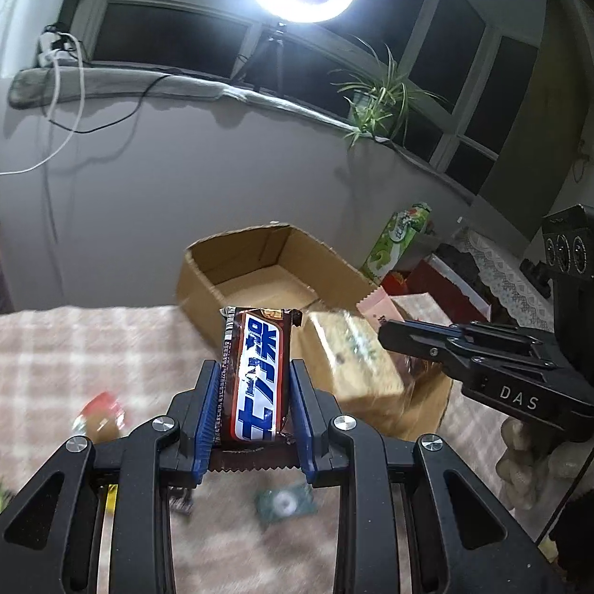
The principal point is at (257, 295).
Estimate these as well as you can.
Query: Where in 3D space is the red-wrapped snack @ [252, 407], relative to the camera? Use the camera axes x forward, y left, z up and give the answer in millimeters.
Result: (98, 1, -40)
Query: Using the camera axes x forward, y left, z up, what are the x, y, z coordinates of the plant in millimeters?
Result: (526, -318, 476)
